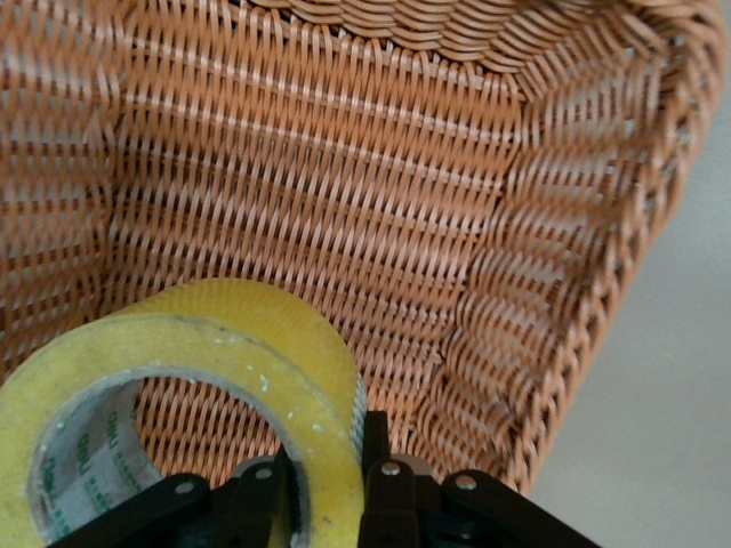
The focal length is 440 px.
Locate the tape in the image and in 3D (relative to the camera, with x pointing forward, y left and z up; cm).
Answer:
[218,343], at (10.7, 3.6, -1.6)

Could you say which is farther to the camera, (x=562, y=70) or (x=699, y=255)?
(x=699, y=255)

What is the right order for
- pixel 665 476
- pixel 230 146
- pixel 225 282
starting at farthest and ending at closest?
pixel 665 476
pixel 230 146
pixel 225 282

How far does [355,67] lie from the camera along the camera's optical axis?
18.7 cm

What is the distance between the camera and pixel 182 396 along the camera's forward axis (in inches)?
9.21

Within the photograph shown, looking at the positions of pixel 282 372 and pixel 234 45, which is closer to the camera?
pixel 282 372

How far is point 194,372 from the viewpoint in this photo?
0.356 ft

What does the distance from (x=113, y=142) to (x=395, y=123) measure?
0.13m

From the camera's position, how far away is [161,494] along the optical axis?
10.7cm

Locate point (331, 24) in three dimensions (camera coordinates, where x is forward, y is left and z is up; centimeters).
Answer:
(18.2, 1.5, 10.4)

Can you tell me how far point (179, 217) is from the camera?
0.21 m

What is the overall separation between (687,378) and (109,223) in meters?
0.32

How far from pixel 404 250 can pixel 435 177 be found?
0.04 meters

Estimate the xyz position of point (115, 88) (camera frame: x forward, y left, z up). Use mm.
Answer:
(187, 108, 80)

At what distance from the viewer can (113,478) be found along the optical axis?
14.4 cm

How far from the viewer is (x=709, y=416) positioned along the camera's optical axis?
0.26 metres

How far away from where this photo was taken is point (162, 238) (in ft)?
0.69

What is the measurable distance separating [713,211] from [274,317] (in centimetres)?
22.3
